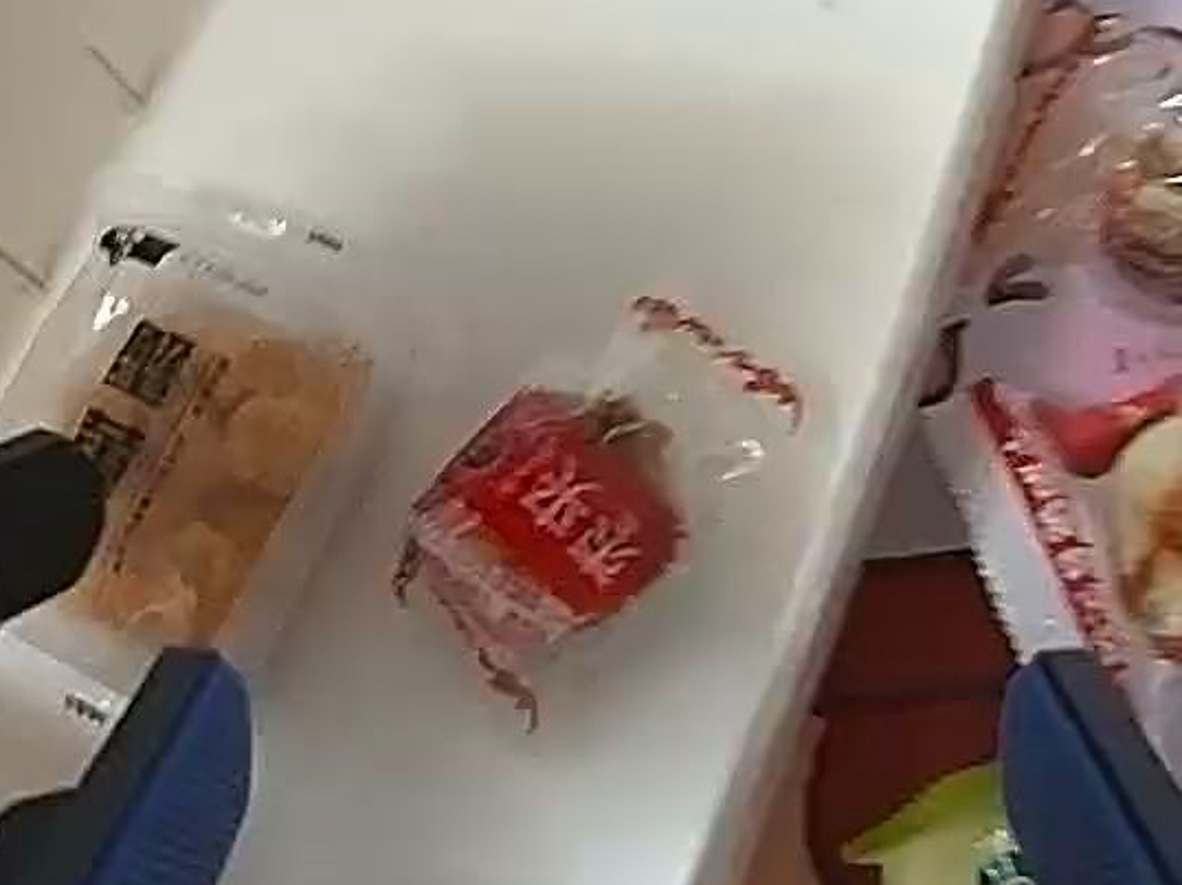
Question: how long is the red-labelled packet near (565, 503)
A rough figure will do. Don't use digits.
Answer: three inches

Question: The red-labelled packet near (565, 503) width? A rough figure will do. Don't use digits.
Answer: two inches

